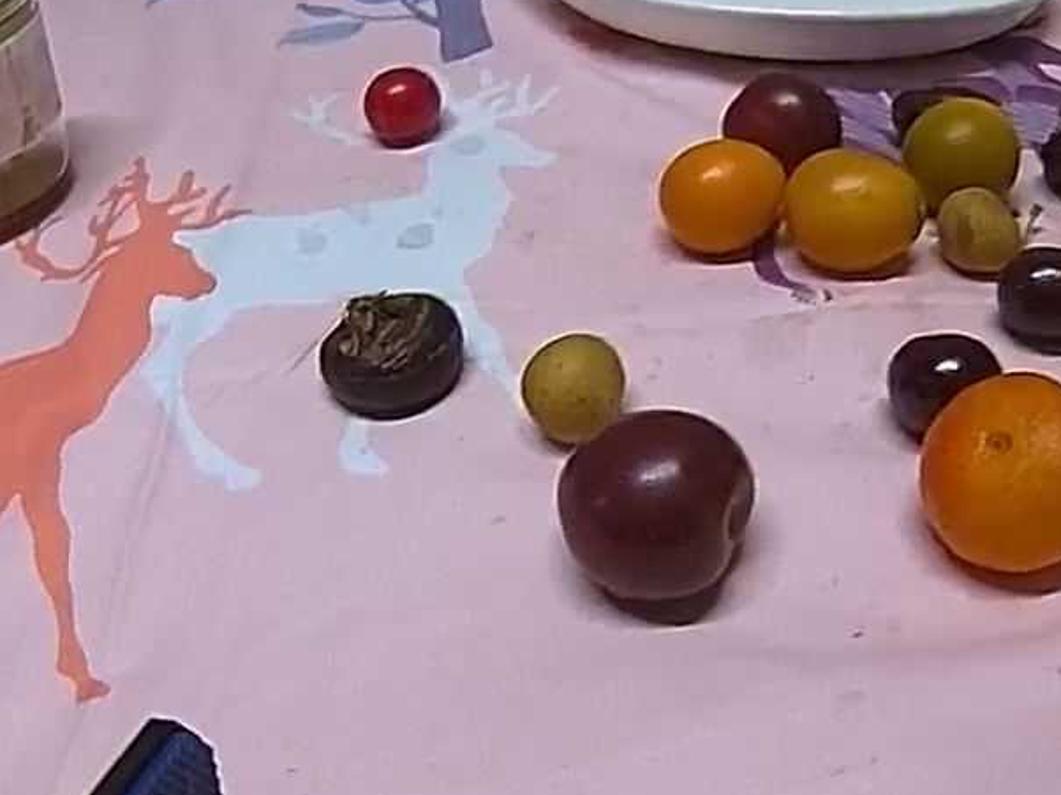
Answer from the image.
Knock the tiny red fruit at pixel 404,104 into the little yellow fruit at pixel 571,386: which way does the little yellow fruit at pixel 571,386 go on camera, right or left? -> right
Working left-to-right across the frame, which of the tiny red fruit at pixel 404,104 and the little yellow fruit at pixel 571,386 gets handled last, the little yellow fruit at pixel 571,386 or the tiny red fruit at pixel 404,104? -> the little yellow fruit
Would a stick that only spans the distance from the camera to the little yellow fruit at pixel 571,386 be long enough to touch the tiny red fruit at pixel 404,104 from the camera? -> no
